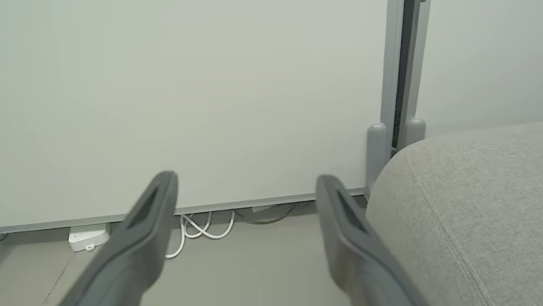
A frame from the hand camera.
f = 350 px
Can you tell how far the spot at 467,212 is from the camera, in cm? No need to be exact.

34 cm.

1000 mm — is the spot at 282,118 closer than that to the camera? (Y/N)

Y

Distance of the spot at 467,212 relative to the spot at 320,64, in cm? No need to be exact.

The distance is about 41 cm.

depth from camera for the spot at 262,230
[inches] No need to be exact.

Roughly 33 in from the viewpoint.

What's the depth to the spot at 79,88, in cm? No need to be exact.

It's 66 cm away.

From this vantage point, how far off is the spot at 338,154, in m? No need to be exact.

The depth is 0.77 m.

